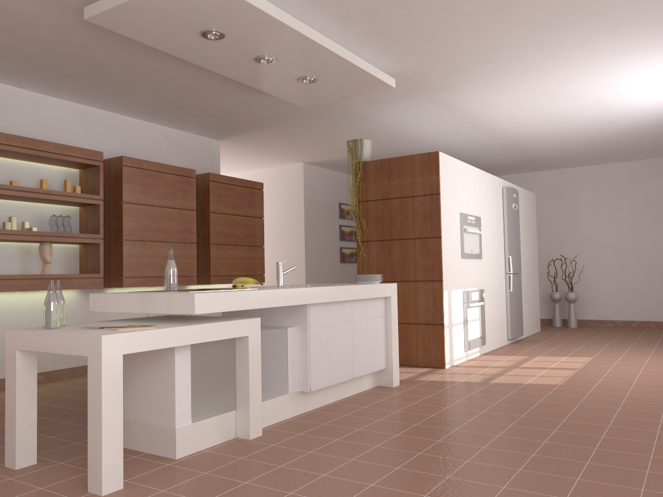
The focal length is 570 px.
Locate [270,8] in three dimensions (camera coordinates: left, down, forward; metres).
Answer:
(0.35, -1.37, 3.27)

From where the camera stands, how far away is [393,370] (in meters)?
4.42

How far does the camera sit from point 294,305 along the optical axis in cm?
339

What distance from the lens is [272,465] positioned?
2.65 m

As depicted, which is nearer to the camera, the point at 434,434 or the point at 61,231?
the point at 434,434

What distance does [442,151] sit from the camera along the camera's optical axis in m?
7.67

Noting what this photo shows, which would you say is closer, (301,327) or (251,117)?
(301,327)

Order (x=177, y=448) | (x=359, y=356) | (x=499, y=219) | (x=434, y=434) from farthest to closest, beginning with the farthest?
(x=499, y=219) > (x=359, y=356) > (x=434, y=434) > (x=177, y=448)

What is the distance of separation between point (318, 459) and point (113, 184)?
11.8 feet

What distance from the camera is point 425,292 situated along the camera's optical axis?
17.5 feet

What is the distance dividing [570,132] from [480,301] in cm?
241

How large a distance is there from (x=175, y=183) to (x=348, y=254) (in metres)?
3.99

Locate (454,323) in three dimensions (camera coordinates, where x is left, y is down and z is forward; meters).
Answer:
(-1.17, 0.72, 5.47)

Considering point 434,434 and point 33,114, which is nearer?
point 434,434

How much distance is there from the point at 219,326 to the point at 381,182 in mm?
3085

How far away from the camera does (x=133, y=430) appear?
9.65ft

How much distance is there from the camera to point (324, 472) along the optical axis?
2.54 metres

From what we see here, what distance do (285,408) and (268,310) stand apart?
0.64m

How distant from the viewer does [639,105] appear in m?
5.71

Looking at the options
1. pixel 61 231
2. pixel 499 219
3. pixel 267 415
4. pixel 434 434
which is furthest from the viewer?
pixel 499 219

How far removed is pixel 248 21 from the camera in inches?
132

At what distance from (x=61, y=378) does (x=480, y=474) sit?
3940 millimetres

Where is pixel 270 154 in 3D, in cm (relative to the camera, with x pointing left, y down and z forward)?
(82, -125, 768)
